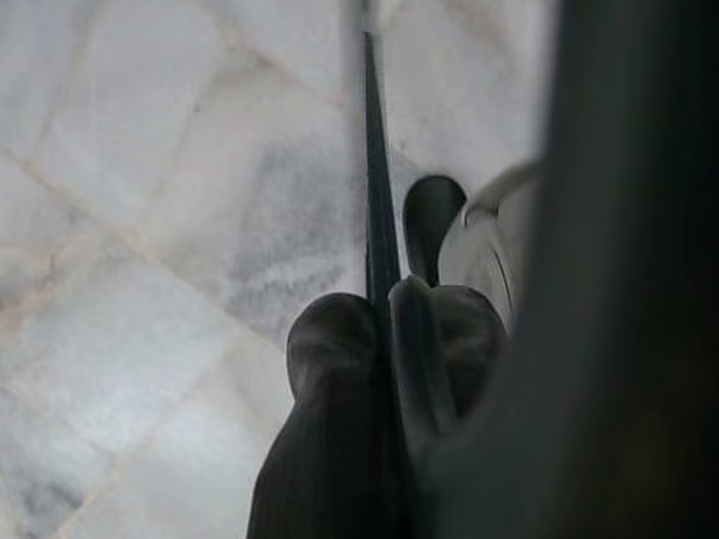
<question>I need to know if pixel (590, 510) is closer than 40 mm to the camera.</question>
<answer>No</answer>
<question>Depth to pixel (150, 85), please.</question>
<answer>The depth is 571 mm.</answer>
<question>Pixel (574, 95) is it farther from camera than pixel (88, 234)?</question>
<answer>No</answer>
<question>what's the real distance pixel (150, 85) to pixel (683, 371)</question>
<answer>I get 586 mm.</answer>
